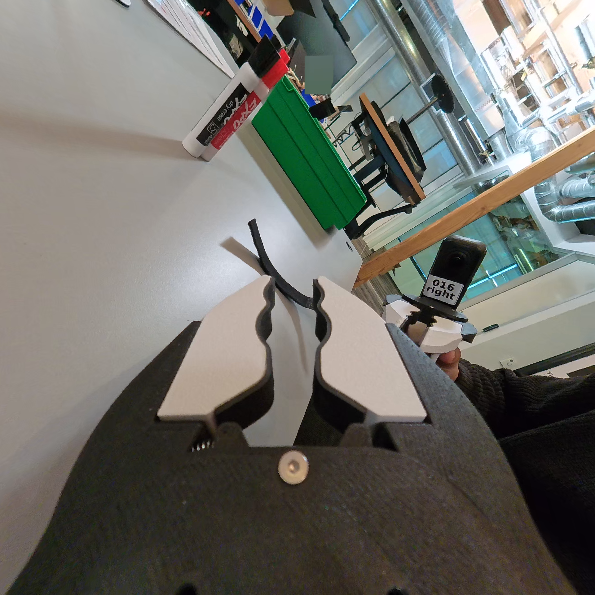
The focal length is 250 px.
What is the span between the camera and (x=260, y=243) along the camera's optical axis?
0.248 meters

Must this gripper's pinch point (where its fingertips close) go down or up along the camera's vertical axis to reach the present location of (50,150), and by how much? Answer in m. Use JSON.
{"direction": "up", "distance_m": 0.070}

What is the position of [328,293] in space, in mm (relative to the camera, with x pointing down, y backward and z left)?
(-2, -112, -14)

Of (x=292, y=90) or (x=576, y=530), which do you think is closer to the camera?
(x=576, y=530)

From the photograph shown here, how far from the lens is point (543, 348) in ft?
8.055

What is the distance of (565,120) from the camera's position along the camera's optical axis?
298.4cm

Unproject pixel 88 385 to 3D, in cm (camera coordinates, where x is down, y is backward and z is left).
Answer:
(3.4, -9.7, 8.1)

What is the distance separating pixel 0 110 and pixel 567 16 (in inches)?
180.62

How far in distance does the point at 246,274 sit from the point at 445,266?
23.5cm

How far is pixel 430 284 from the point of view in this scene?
0.317 metres

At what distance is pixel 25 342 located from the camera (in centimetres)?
8.9

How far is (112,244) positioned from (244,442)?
0.433ft

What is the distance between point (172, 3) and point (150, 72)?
390 millimetres

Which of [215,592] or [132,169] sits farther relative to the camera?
[132,169]

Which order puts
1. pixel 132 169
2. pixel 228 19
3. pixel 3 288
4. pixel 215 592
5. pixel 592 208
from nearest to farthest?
pixel 215 592
pixel 3 288
pixel 132 169
pixel 228 19
pixel 592 208

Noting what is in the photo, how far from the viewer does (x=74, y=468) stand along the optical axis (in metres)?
0.053

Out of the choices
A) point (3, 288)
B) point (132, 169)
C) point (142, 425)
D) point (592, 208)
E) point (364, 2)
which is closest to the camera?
point (142, 425)

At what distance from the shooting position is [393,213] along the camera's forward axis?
2.095 meters

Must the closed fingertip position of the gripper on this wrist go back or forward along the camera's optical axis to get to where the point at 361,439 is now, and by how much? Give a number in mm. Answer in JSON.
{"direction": "back", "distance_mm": 87}

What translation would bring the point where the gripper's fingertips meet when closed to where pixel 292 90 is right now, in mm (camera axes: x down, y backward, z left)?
(-372, -315, 8)

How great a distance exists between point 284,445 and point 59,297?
0.143 meters

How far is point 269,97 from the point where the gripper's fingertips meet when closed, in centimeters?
50.4

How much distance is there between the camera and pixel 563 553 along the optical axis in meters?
0.204

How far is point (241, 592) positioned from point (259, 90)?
11.98 inches

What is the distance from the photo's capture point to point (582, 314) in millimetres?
2321

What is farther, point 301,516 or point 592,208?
point 592,208

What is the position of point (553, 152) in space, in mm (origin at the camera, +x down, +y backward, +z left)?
(-1295, -2227, -2285)
